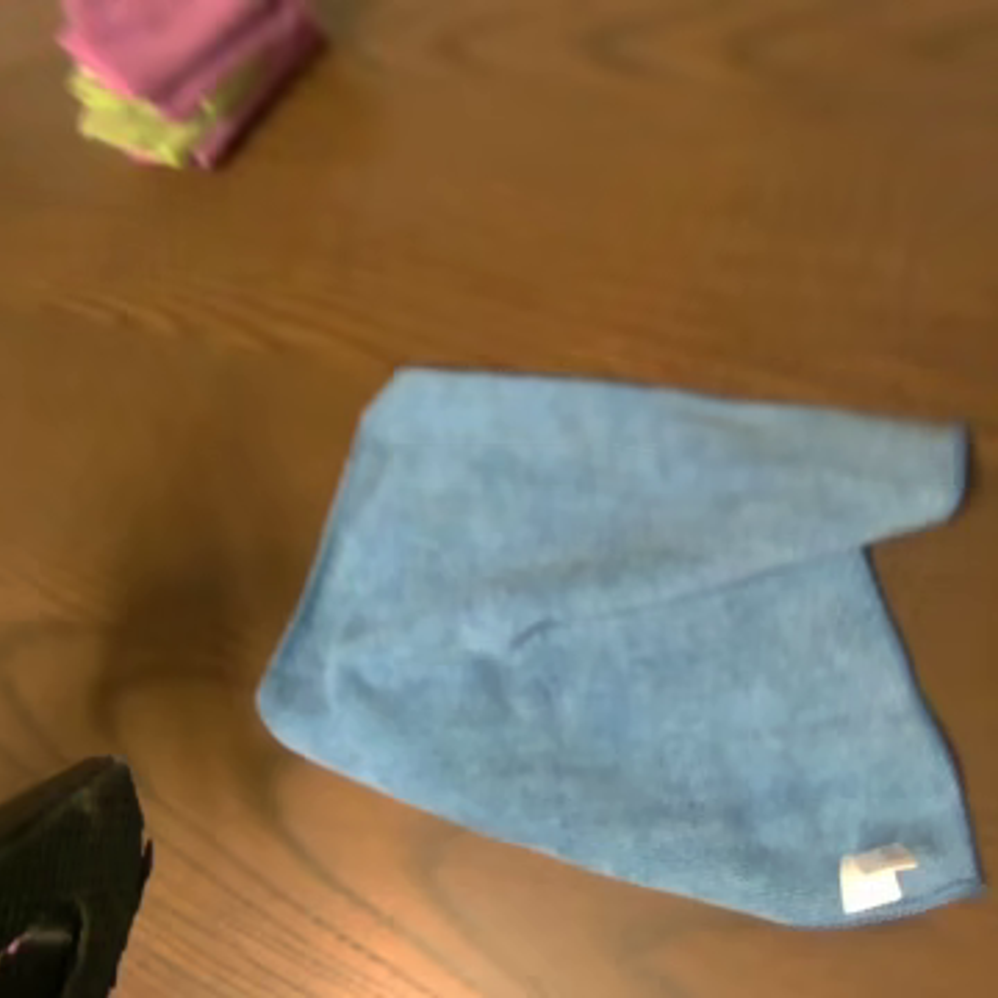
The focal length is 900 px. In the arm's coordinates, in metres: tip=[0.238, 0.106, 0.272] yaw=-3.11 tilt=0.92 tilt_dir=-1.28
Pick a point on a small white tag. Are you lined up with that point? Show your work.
Small white tag: at (869, 869)
Spot straight below the gripper: (802, 896)
Error right in the image: about 0.024 m
Error up in the image: about 0.009 m
Image right, in the arm's axes = (cos(yaw), sin(yaw)) = (cos(-3.11), sin(-3.11)) = (-1.000, -0.032)
Image up, in the arm's axes = (-sin(yaw), cos(yaw)) = (0.032, -1.000)
Move = error right * image right + error up * image up = 0.024 * (-1.000, -0.032) + 0.009 * (0.032, -1.000) = (-0.024, -0.010) m
Goal = tip + move = (0.238, 0.106) + (-0.024, -0.010) = (0.214, 0.096) m
Length of the move = sqrt((-0.024)^2 + (-0.010)^2) = 0.026 m
Lined up (within 0.02 m)? 0.026 >= 0.02, so no
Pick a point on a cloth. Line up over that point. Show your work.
Cloth: at (591, 663)
Spot straight below the gripper: (802, 896)
Error right in the image: about -0.081 m
Error up in the image: about 0.095 m
Image right, in the arm's axes = (cos(yaw), sin(yaw)) = (cos(-3.11), sin(-3.11)) = (-1.000, -0.032)
Image up, in the arm's axes = (-sin(yaw), cos(yaw)) = (0.032, -1.000)
Move = error right * image right + error up * image up = -0.081 * (-1.000, -0.032) + 0.095 * (0.032, -1.000) = (0.084, -0.092) m
Goal = tip + move = (0.238, 0.106) + (0.084, -0.092) = (0.322, 0.014) m
Length of the move = sqrt(0.084^2 + (-0.092)^2) = 0.125 m
Already lined up (within 0.02 m)? 0.125 >= 0.02, so no
